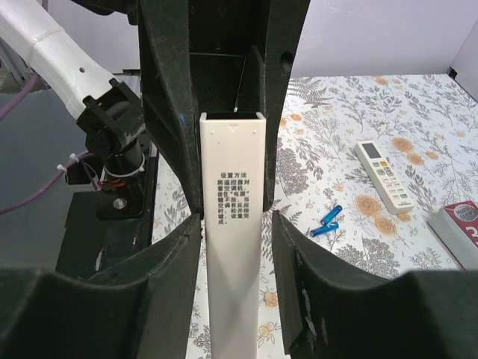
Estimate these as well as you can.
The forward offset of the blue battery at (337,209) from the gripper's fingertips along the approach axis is 177 mm.
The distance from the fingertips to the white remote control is 397 mm.
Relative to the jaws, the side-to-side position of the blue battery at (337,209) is 152 mm right.
